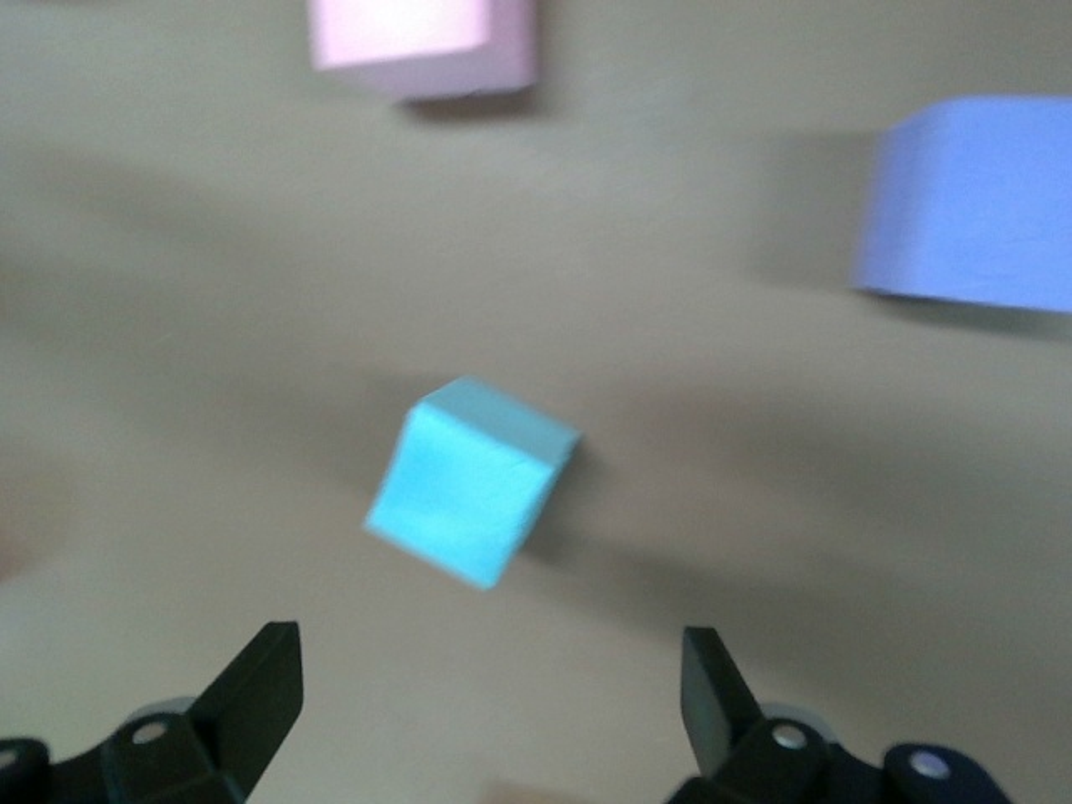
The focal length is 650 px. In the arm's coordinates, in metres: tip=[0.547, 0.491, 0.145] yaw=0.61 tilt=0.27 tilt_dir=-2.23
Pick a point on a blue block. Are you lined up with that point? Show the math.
Blue block: pixel (478, 461)
Going straight down, the gripper lands at: (596, 468)
Offset right in the picture ≈ -0.037 m
Offset up in the picture ≈ 0.019 m
Picture right, in the arm's axes = (cos(yaw), sin(yaw)) = (cos(0.61), sin(0.61)) = (0.820, 0.573)
Picture up, in the arm's axes = (-sin(yaw), cos(yaw)) = (-0.573, 0.820)
Move = offset right * picture right + offset up * picture up = -0.037 * (0.820, 0.573) + 0.019 * (-0.573, 0.820) = (-0.041, -0.006) m
Goal = tip + move = (0.547, 0.491) + (-0.041, -0.006) = (0.506, 0.485) m
Length of the move = sqrt((-0.041)^2 + (-0.006)^2) = 0.041 m
Lined up (within 0.02 m)? 0.041 >= 0.02, so no
